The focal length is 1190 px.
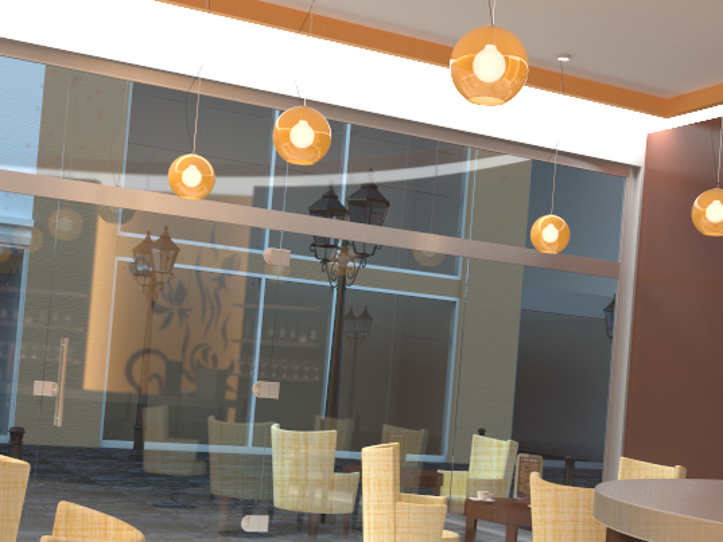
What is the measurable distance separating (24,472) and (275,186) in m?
4.68

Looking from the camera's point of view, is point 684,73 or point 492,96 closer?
point 492,96

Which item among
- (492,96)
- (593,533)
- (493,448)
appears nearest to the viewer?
(492,96)

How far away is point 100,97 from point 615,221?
4.54m

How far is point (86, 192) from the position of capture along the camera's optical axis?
8430 millimetres

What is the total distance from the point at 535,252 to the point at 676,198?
4.23 ft

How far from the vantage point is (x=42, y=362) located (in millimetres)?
8244

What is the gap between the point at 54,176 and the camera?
835cm

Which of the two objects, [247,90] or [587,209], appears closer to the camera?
[247,90]

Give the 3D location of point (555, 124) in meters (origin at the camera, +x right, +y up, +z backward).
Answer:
(1.64, 1.23, -10.10)

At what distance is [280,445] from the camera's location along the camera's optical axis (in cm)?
896

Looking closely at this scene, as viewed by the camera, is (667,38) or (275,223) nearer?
(667,38)

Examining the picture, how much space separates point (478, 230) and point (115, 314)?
3066 mm

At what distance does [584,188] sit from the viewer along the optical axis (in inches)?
406

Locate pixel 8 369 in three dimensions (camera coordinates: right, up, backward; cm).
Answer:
(-236, -67, -815)

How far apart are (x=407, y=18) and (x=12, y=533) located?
201 inches

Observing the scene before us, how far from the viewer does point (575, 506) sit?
5613mm

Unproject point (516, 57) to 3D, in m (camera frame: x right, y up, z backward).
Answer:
(0.57, 0.79, -4.44)

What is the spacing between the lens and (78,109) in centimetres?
845

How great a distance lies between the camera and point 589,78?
9.68 m

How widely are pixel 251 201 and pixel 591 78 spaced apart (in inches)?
116

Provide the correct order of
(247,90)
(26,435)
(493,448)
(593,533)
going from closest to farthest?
(593,533) < (26,435) < (247,90) < (493,448)

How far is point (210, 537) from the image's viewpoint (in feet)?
28.5
